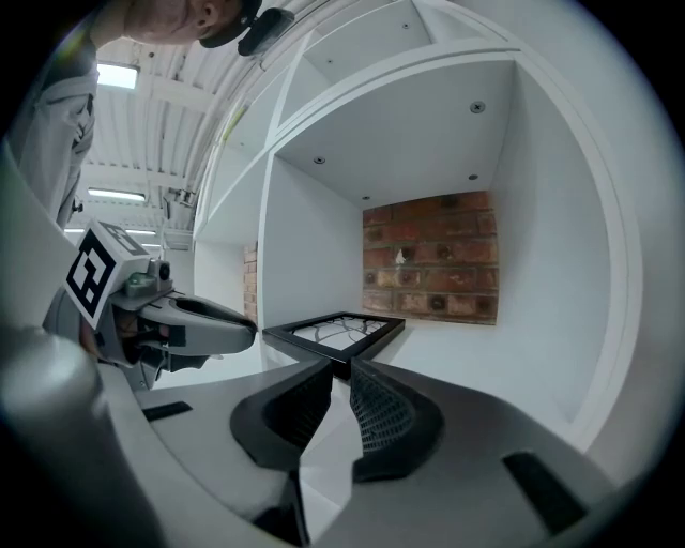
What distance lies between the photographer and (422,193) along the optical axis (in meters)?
0.28

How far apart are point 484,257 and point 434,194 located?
0.19 metres

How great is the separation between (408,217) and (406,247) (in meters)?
0.08

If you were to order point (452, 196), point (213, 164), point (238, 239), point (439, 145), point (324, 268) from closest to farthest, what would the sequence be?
point (439, 145), point (324, 268), point (452, 196), point (213, 164), point (238, 239)

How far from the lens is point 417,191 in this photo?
0.28 metres

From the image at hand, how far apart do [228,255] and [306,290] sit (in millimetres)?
709

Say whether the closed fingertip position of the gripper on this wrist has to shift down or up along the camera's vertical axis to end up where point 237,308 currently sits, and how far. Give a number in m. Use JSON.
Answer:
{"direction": "down", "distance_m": 0.121}

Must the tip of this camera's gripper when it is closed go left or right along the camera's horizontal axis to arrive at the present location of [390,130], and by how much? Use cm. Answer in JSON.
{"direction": "right", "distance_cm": 6.1}

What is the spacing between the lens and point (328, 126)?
0.15 m

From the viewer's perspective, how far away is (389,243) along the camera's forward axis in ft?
1.43

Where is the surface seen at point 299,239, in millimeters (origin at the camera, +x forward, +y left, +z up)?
(222, 61, 52)

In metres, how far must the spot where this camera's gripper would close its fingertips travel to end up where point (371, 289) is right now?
0.37

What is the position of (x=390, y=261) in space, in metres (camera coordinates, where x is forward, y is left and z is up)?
(0.435, -0.132, 0.039)

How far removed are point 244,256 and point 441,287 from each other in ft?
2.90

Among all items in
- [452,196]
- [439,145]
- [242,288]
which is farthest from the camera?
[242,288]

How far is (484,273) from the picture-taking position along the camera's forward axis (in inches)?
11.89

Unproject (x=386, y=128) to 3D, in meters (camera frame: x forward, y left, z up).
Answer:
(0.141, -0.050, 0.165)

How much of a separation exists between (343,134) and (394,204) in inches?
12.08

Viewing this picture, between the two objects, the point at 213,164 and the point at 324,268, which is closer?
the point at 324,268

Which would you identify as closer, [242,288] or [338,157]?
[338,157]

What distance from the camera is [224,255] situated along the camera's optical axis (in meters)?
0.69

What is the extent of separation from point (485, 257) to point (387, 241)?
250 millimetres

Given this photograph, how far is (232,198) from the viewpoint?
0.32 metres

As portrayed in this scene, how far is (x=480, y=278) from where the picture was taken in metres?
0.31

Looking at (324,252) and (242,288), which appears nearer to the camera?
(324,252)

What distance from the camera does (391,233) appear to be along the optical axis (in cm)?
43.2

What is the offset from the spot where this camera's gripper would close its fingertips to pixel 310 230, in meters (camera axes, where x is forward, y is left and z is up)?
(0.135, 0.041, 0.123)
